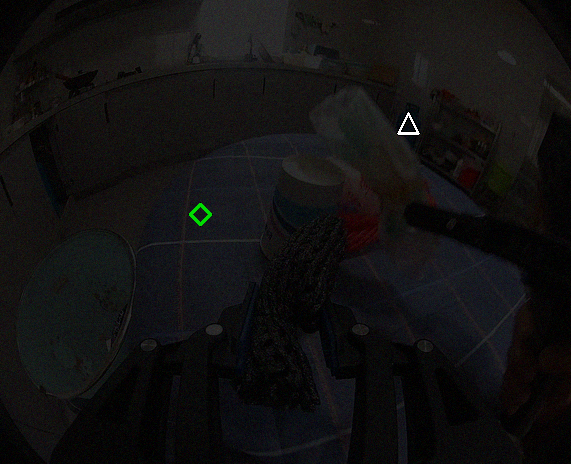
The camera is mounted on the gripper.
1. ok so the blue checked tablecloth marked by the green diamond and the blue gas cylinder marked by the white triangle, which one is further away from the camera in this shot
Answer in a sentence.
As for the blue checked tablecloth marked by the green diamond and the blue gas cylinder marked by the white triangle, the farther away is the blue gas cylinder.
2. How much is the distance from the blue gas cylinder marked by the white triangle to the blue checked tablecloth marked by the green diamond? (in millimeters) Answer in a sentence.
A straight line from the blue gas cylinder marked by the white triangle to the blue checked tablecloth marked by the green diamond would be 2818 millimetres long.
